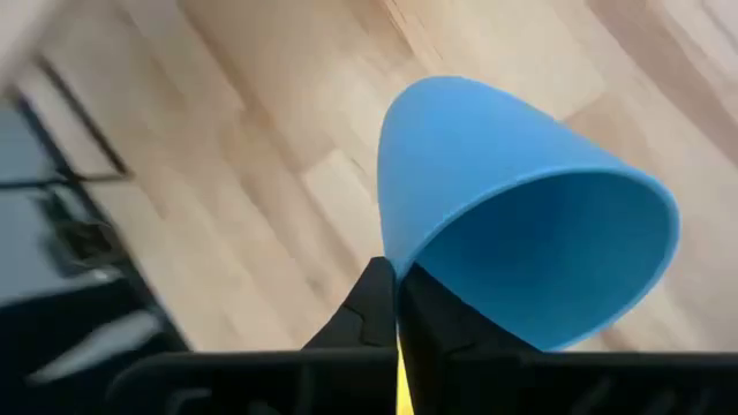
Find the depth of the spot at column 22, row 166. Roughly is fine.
39 centimeters
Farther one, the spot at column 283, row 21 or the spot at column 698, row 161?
the spot at column 283, row 21
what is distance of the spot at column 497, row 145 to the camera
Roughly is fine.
10 centimeters
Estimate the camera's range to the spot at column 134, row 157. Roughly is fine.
36 centimeters
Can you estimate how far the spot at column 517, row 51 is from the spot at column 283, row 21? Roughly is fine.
19 centimeters
